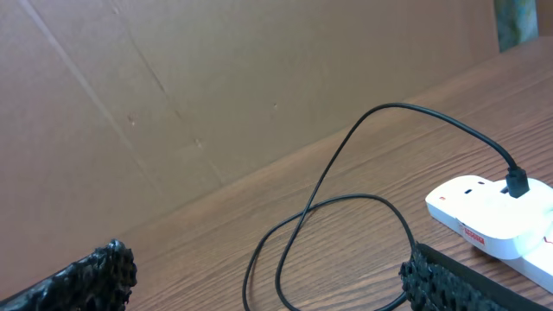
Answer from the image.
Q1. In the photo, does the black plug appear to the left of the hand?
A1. No

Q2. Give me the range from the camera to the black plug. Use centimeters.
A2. 22.2 cm

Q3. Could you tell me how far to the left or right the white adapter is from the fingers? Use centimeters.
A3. 17.8 cm to the right

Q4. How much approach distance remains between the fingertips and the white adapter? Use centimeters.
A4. 10.3 cm

